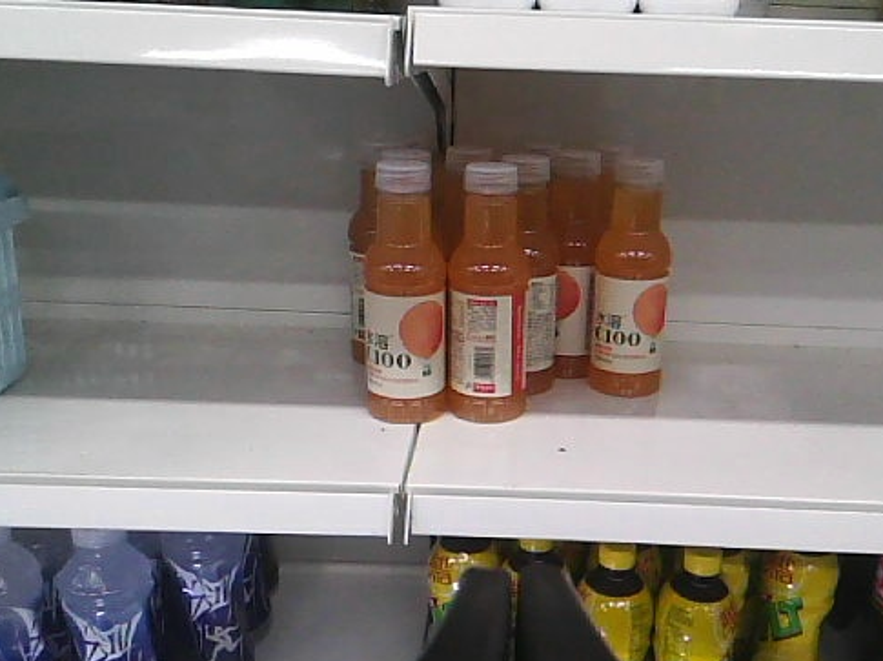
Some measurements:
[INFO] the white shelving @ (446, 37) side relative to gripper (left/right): left
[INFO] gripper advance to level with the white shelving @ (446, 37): 43.4 cm
